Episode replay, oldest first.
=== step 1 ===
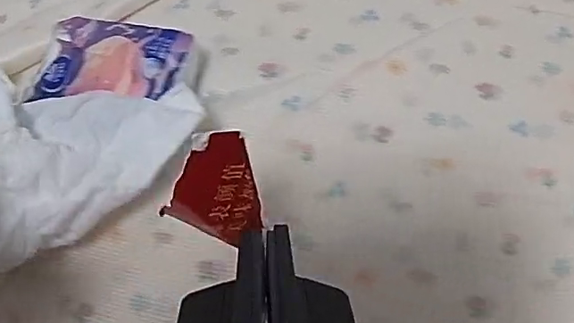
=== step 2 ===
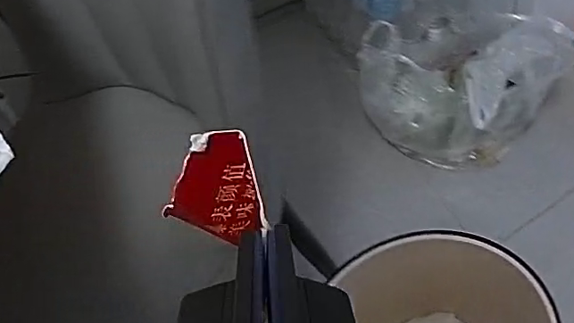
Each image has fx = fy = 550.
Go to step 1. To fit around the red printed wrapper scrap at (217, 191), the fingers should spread 2.0 cm.
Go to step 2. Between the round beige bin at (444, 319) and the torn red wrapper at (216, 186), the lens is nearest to the torn red wrapper.
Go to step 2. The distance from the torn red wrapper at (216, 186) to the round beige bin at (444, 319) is 59.3 cm.
